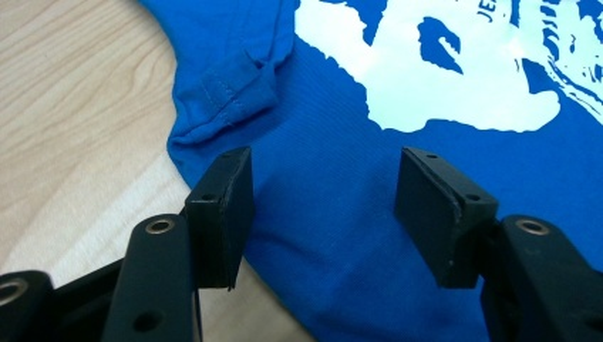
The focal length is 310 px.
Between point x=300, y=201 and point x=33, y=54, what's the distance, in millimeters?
141
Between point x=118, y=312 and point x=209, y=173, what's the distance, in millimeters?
41
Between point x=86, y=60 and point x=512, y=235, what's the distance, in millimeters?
170
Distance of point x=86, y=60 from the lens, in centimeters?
13.6
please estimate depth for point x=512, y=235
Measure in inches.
2.5
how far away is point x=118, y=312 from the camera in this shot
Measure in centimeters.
4.7
